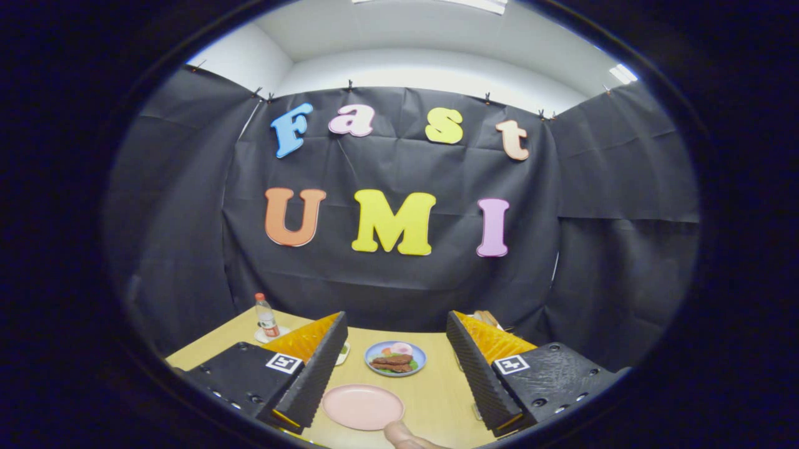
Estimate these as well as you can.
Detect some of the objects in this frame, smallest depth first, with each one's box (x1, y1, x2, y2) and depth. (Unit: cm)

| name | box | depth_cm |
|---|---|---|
| plastic bottle | [255, 292, 280, 339] | 46.4 |
| blue plate | [365, 340, 427, 377] | 56.6 |
| orange letter | [265, 188, 326, 246] | 83.2 |
| blue letter | [271, 103, 313, 158] | 85.8 |
| pink letter | [477, 198, 509, 257] | 87.4 |
| yellow letter | [351, 190, 436, 256] | 87.8 |
| pink letter | [328, 104, 375, 137] | 88.5 |
| orange letter | [496, 120, 529, 160] | 90.8 |
| yellow letter | [425, 107, 463, 144] | 91.0 |

